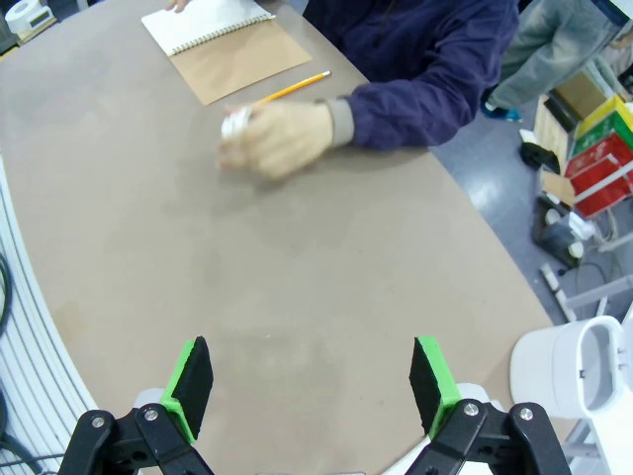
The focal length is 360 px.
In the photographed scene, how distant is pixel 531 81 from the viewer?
1495 mm

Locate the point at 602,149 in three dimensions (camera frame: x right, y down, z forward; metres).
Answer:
(1.594, -0.535, 1.499)

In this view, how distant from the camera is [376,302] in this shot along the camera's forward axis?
17.67 inches

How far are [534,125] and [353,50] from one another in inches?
74.35

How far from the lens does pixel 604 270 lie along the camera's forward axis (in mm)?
1713

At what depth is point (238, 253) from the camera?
0.43 m

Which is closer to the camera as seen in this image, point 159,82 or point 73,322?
point 73,322

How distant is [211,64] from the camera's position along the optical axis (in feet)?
1.70

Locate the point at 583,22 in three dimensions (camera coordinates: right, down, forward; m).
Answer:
(1.196, -1.006, 1.056)

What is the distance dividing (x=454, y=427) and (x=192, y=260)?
0.39 metres

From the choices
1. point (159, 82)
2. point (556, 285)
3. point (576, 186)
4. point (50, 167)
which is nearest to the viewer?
point (50, 167)

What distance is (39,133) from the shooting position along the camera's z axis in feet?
1.40

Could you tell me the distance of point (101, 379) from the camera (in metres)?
0.35

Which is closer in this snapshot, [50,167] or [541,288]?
[50,167]

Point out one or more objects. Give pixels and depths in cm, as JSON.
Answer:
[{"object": "orange pencil", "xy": [291, 89], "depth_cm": 52.0}, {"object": "small crumpled white paper wad", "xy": [233, 121], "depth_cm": 38.1}, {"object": "open spiral notebook", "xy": [202, 22], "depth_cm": 54.3}]

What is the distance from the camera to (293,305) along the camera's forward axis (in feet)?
1.41

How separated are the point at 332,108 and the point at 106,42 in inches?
18.10

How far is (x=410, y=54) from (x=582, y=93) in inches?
89.16
